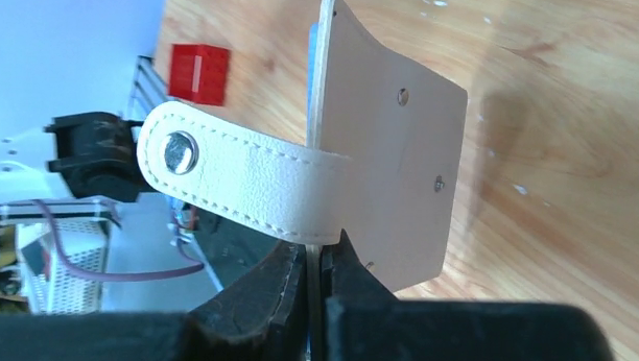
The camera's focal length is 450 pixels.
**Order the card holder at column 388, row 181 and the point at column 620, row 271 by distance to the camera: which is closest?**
card holder at column 388, row 181

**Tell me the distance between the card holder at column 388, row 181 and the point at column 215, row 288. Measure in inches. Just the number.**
16.0

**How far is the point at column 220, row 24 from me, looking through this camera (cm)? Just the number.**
52.0

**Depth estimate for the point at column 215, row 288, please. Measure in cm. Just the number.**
51.6

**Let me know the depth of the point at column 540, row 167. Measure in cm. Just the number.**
22.1

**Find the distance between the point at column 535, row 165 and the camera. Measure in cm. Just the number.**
22.3

